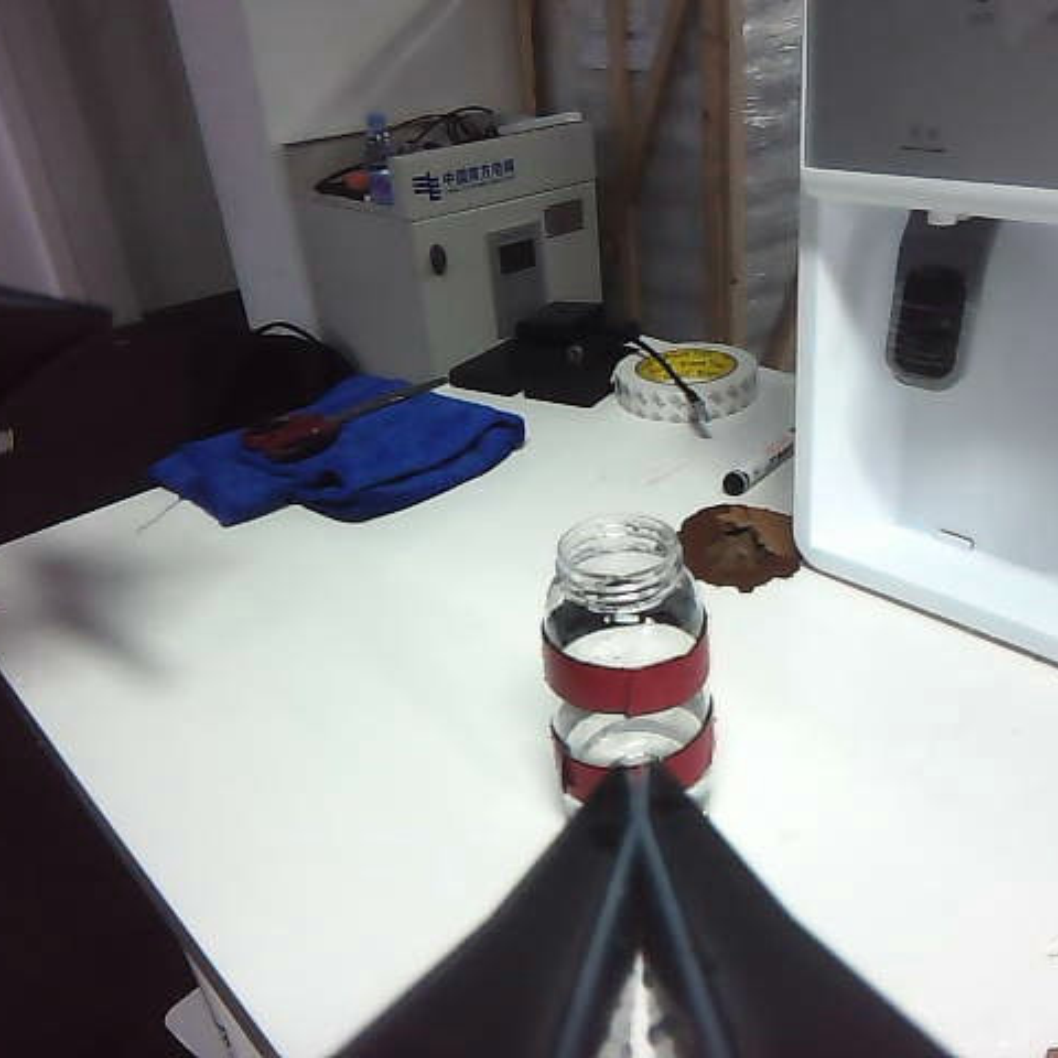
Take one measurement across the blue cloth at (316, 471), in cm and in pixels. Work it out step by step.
Real size ≈ 24.6 cm
Edges: (184, 497), (522, 431)
Size in the image = √((522 - 184)² + (497 - 431)²) = 344 px
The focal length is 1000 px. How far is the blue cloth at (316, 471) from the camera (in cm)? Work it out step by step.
Depth = focal length × real size / size in the image = 1000 × 24.6 / 344 = 71.5 cm
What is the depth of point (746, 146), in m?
2.44
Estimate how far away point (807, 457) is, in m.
0.55
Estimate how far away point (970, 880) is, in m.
0.38
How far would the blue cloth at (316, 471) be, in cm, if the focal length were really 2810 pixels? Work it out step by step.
Depth = focal length × real size / size in the image = 2810 × 24.6 / 344 = 200.9 cm
